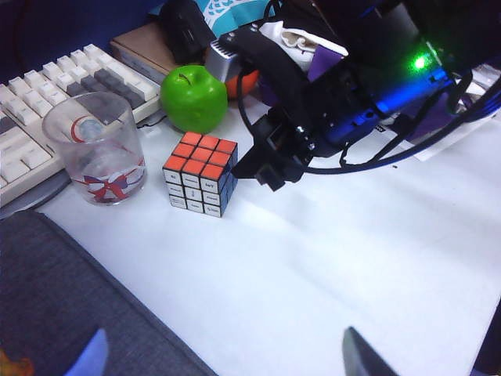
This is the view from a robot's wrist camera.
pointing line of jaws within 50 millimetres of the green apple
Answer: No.
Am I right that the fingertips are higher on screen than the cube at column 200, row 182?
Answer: No.
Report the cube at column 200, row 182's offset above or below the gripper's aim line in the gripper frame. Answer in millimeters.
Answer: Down 78 millimetres.
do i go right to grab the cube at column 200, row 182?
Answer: No.
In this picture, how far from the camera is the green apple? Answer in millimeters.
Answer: 411 millimetres.
